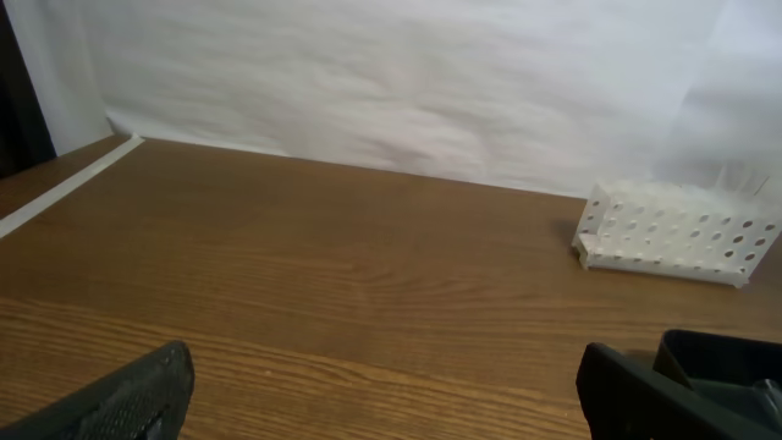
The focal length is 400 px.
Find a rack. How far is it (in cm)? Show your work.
Position in the image: (672, 226)
Edges: (671, 275), (683, 184)
Size in the image = sqrt((683 - 671)^2 + (275 - 184)^2) = 92 px
Physical size ≈ 10.3 cm
Distance = focal length * physical size / size in the image = 400 * 10.3 / 92 = 44.8 cm
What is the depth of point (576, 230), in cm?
52.4
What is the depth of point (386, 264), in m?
0.426
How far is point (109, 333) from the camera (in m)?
0.318
